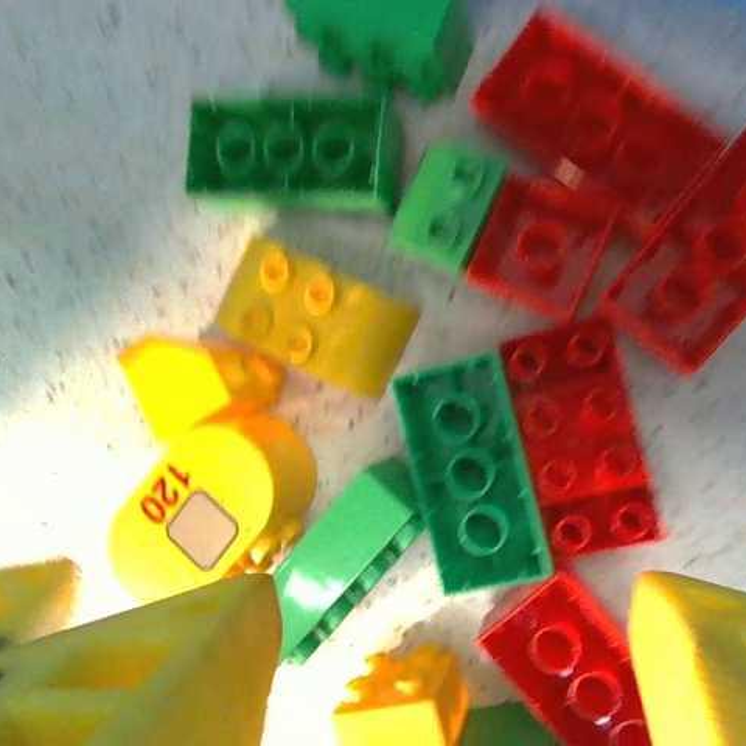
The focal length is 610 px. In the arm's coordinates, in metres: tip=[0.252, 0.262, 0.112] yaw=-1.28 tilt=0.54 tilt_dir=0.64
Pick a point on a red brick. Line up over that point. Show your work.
Red brick: pixel (569, 653)
Going straight down, the gripper lands at: (509, 517)
Error right in the picture ~ 0.016 m
Error up in the picture ~ -0.037 m
Picture right, in the arm's axes = (cos(yaw), sin(yaw)) = (cos(-1.28), sin(-1.28)) = (0.287, -0.958)
Picture up, in the arm's axes = (-sin(yaw), cos(yaw)) = (0.958, 0.287)
Move = error right * picture right + error up * picture up = 0.016 * (0.287, -0.958) + (-0.037) * (0.958, 0.287) = (-0.031, -0.026) m
Target = tip + move = (0.252, 0.262) + (-0.031, -0.026) = (0.221, 0.236) m
Distance to move = sqrt((-0.031)**2 + (-0.026)**2) = 0.040 m
Lined up already (within 0.02 m)? 0.040 >= 0.02, so no
